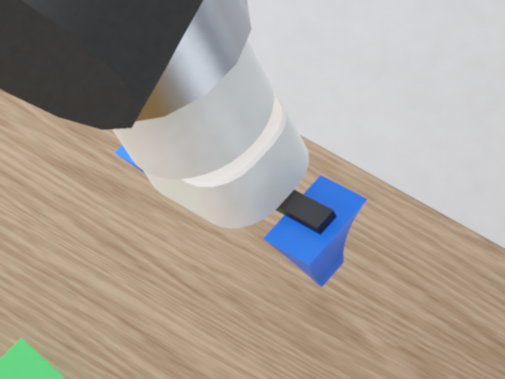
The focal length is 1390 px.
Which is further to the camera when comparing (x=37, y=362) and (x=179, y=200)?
(x=37, y=362)

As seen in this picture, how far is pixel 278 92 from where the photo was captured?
1.907m

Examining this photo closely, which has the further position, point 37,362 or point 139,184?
point 139,184

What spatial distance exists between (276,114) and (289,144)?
1.4 cm

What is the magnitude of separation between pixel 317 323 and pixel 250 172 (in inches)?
14.76

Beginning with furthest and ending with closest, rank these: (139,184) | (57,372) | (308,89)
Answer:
1. (308,89)
2. (139,184)
3. (57,372)

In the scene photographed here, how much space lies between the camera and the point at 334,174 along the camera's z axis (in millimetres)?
993

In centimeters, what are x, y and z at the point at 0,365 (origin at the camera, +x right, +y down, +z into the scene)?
(-16.5, 11.5, 90.8)

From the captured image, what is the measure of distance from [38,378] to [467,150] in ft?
3.546

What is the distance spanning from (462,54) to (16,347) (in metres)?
1.147

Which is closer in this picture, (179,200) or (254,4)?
(179,200)

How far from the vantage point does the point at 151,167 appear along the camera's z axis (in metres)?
0.603

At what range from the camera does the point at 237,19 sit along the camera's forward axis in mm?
564

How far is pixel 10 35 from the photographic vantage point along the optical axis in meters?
0.507

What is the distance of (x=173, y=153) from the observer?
1.928 feet

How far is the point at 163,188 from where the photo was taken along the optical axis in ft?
2.101

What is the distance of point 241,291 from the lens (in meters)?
0.964

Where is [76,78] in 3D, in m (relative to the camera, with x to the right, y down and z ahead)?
(-0.065, -0.041, 0.515)

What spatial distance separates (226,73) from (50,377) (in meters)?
0.393

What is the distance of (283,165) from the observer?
611 millimetres

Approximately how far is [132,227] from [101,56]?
1.645 ft

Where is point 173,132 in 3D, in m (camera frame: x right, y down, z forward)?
(-0.033, -0.024, 0.577)

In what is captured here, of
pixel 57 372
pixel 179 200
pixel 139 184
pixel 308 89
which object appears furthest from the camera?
pixel 308 89
